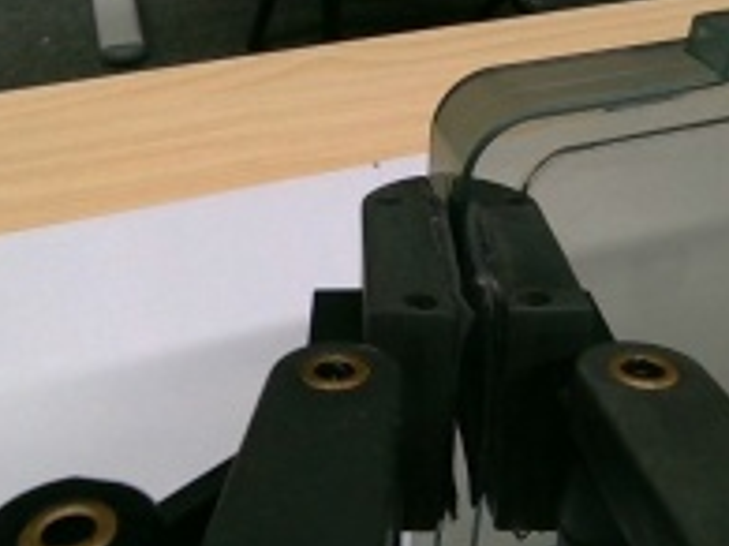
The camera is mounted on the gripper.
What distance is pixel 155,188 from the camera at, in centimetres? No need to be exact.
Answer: The depth is 32 cm.
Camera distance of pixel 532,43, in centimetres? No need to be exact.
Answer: 40 cm or so.
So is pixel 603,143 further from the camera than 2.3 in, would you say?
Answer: yes
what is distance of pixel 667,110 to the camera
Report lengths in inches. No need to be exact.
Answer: That's 4 in.
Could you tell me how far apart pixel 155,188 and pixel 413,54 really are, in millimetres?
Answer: Just about 145 mm.
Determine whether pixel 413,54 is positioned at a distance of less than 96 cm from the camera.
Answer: yes
